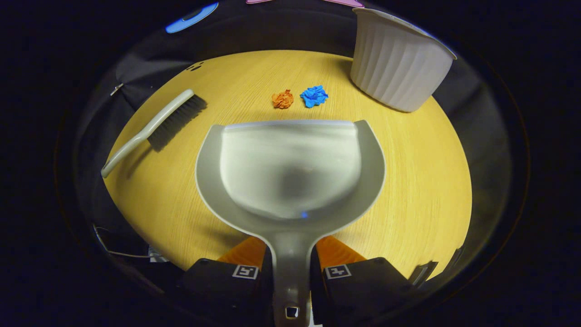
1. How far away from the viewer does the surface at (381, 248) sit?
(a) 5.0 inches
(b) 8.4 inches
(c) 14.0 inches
a
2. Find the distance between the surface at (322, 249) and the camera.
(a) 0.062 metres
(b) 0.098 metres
b
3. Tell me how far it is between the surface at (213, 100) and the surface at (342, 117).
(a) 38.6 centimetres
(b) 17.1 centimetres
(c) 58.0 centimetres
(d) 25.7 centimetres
d
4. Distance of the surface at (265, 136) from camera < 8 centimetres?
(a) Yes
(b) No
b
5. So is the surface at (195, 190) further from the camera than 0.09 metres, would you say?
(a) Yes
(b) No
a
